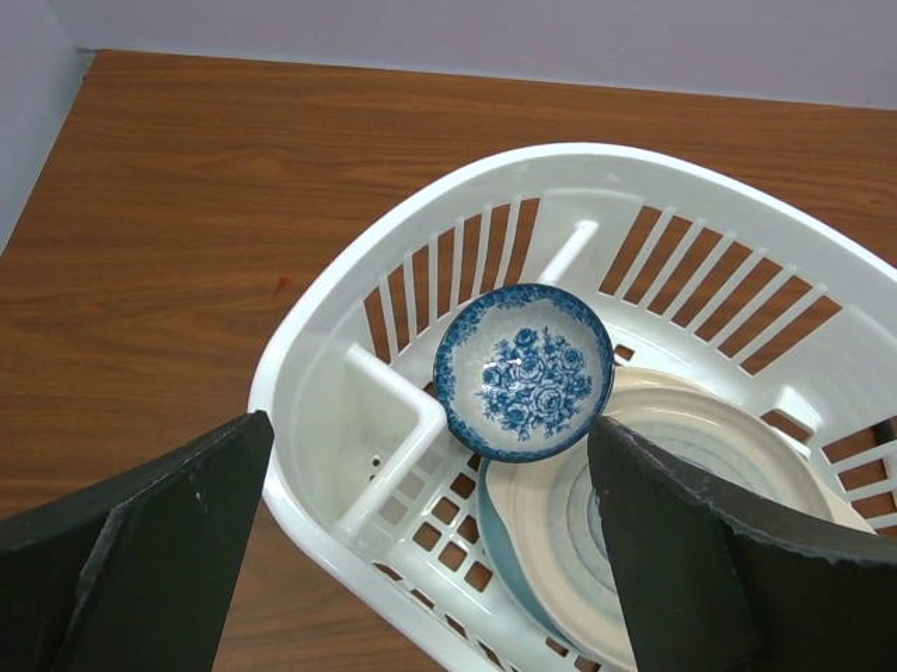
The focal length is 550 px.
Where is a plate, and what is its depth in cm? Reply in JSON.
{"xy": [524, 357], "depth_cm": 39.8}
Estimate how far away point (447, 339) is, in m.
0.376
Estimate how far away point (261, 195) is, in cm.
51.0
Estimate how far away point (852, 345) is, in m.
0.356
